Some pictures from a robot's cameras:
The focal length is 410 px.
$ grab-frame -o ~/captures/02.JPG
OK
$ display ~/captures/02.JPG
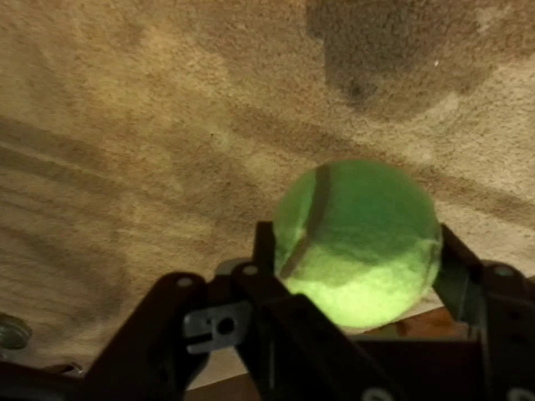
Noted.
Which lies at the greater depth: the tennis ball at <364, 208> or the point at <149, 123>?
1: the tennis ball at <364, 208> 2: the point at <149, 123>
2

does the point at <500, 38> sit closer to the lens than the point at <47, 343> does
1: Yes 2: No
1

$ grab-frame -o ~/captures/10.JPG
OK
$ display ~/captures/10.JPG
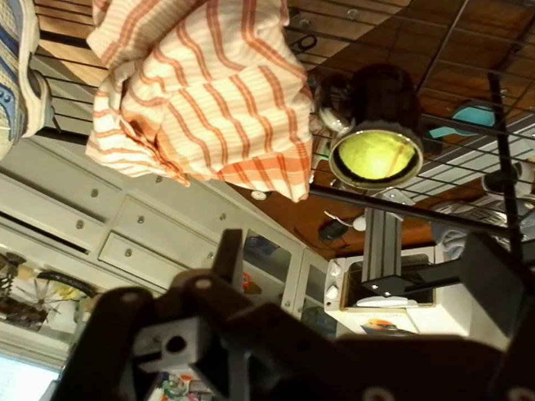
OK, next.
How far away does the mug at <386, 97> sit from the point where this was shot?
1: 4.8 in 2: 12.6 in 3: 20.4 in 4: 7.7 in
2

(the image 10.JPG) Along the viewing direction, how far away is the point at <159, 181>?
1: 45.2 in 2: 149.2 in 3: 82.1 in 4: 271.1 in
3

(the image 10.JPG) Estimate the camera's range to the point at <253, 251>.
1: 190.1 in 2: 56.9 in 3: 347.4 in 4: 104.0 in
4

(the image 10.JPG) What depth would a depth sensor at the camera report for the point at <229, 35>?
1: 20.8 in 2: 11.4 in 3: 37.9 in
2

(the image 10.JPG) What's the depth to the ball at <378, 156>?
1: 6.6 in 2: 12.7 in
2

